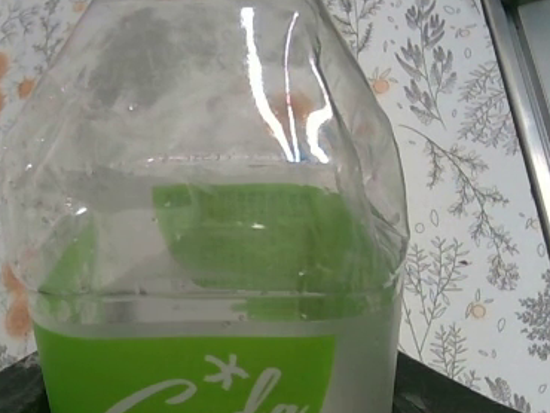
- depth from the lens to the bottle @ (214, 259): 70 millimetres.
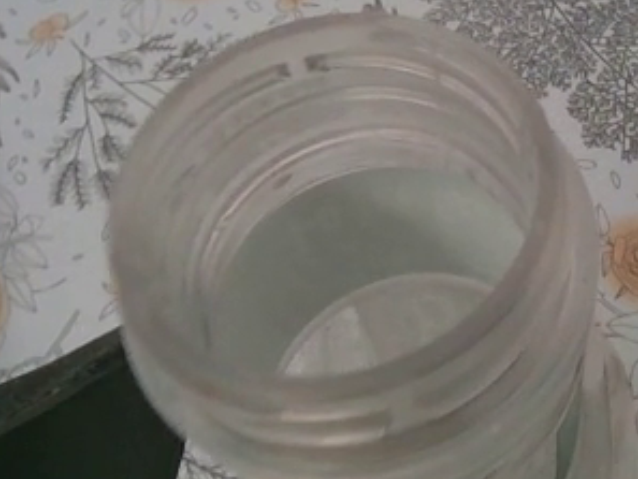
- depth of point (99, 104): 359 millimetres.
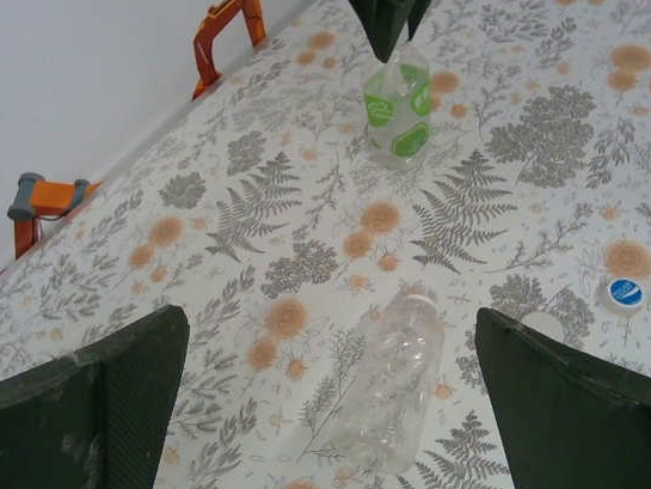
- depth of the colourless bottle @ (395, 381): 412 millimetres.
